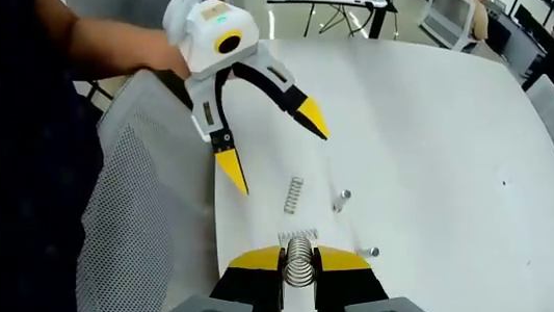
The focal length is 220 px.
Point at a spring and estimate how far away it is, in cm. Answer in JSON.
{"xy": [296, 182], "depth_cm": 32.3}
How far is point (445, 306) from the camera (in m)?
0.22
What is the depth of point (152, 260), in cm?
20.0
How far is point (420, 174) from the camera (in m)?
0.34
